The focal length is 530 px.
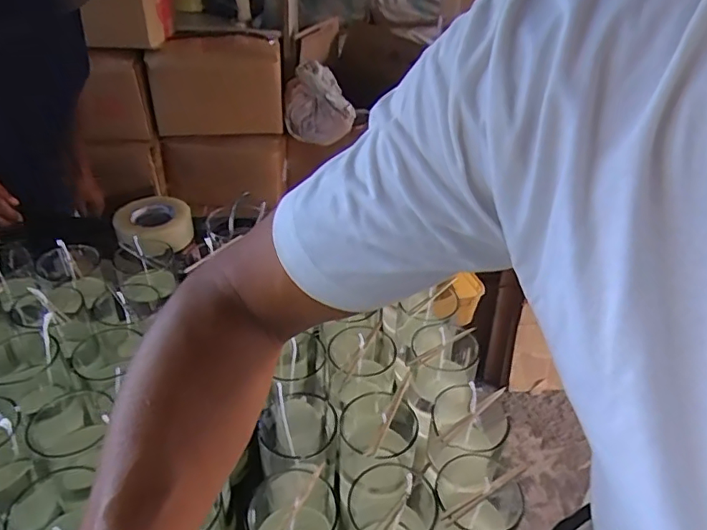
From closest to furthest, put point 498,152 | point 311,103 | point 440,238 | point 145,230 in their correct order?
point 498,152 < point 440,238 < point 145,230 < point 311,103

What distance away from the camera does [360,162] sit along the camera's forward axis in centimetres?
29.0

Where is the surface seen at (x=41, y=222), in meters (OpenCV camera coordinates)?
(-0.586, -0.081, 1.018)

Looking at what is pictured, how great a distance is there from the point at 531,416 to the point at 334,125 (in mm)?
1098

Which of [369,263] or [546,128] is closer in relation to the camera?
[546,128]

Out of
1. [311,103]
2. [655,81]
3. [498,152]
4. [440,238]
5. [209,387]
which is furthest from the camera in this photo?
[311,103]

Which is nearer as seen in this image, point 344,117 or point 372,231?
point 372,231

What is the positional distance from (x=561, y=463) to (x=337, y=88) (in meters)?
1.300

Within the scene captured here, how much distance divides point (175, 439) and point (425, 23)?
203.2 centimetres

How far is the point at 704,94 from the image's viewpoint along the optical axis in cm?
17.6

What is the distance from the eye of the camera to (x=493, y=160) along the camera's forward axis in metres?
0.226

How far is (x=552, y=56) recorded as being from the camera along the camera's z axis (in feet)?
0.670

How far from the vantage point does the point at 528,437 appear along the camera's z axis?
5.301 feet

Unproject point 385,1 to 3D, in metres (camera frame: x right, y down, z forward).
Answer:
(0.118, -0.961, 1.936)

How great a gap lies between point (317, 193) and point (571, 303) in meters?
0.155

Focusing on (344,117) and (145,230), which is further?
(344,117)

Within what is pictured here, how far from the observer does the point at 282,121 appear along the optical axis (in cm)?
160.7

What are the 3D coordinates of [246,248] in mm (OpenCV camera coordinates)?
(-70, -11, 351)

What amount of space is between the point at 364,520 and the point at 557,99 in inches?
16.05

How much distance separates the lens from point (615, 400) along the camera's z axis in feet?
0.742

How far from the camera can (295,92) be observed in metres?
1.544

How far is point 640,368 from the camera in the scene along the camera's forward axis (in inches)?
8.31

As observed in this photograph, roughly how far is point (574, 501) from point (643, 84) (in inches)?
59.96
